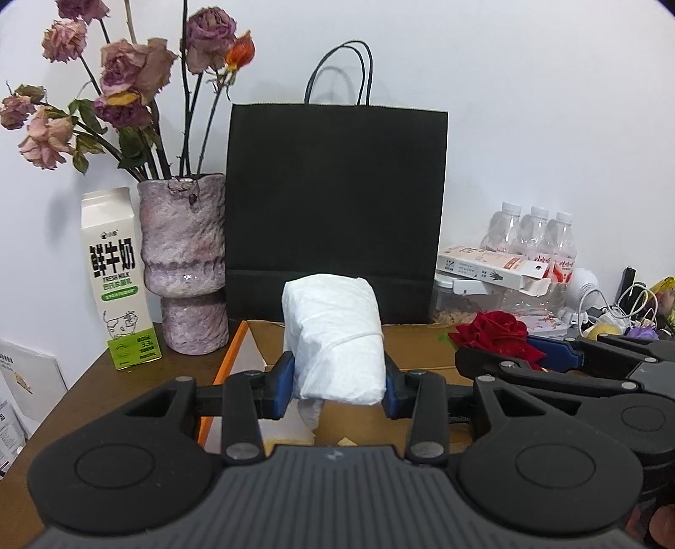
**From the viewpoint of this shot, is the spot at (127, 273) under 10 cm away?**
no

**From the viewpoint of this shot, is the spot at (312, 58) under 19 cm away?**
no

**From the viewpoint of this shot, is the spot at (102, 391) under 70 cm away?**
yes

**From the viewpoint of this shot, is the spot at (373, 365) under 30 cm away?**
yes

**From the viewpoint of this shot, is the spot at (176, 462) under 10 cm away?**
yes

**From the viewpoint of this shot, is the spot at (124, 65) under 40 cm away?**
yes

